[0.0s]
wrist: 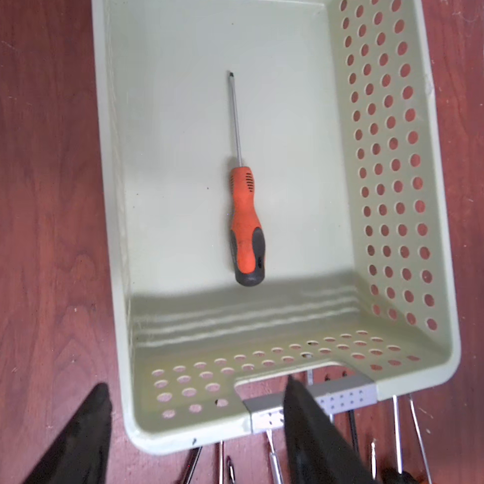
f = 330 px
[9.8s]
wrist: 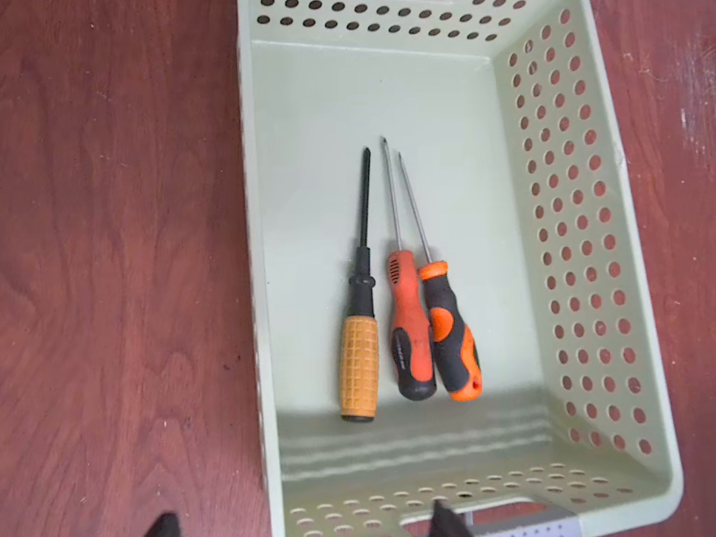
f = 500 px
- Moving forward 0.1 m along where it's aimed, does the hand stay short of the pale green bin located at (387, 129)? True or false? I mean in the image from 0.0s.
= true
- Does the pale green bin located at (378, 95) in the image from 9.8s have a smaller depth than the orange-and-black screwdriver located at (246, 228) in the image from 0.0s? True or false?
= false
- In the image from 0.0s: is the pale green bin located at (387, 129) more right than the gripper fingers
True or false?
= true
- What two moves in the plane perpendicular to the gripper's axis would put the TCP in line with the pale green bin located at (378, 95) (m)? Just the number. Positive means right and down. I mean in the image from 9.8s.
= (0.051, -0.020)
